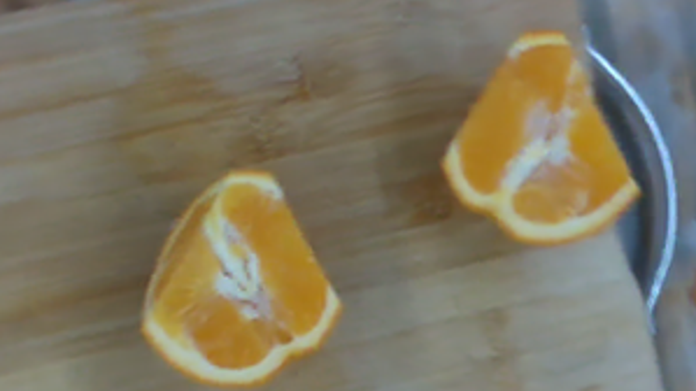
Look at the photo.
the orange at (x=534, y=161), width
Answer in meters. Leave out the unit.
0.06
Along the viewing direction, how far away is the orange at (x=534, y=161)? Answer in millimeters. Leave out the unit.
402
